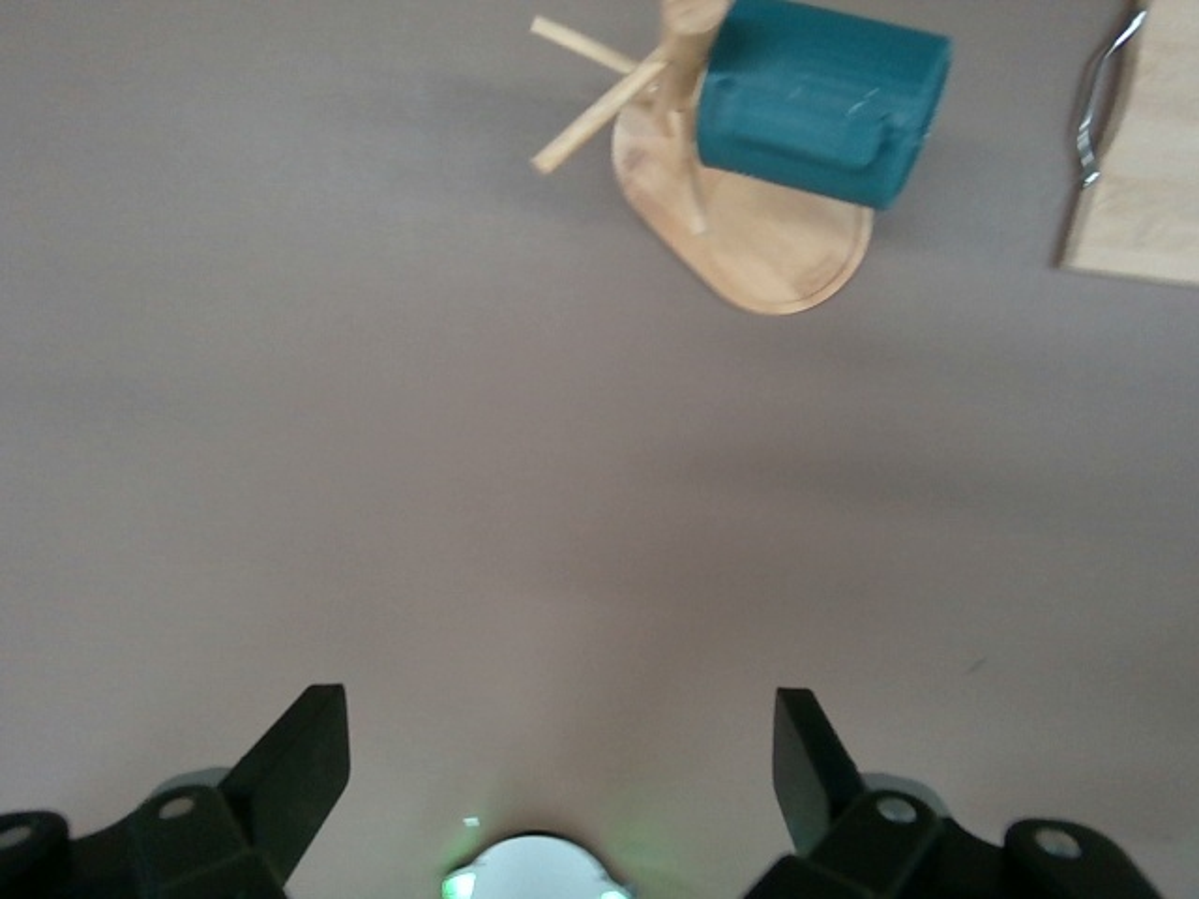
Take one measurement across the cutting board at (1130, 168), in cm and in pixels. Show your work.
Physical size ≈ 16.5 cm
Endpoints: (1130, 42), (1130, 276)
Size in the image = 276 − 42 = 234 px
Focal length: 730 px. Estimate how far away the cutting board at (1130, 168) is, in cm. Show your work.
Distance = focal length × physical size ÷ size in the image = 730 × 16.5 ÷ 234 = 51.5 cm
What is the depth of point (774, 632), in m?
0.673
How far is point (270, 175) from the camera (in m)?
0.577
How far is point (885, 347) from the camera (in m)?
0.596
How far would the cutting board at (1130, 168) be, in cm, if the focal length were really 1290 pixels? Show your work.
Distance = focal length × physical size ÷ size in the image = 1290 × 16.5 ÷ 234 = 91.0 cm
